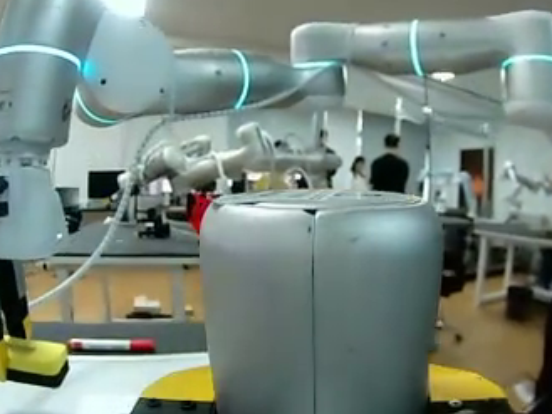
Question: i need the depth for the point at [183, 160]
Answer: 149.6 cm.

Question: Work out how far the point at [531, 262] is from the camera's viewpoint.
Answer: 315.9 cm.

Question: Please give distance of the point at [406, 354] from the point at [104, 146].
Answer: 480.8 cm.

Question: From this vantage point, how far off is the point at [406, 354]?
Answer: 6.4 cm.

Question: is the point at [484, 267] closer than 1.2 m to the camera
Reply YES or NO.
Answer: NO.

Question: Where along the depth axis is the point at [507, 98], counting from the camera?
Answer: 43.4 cm.

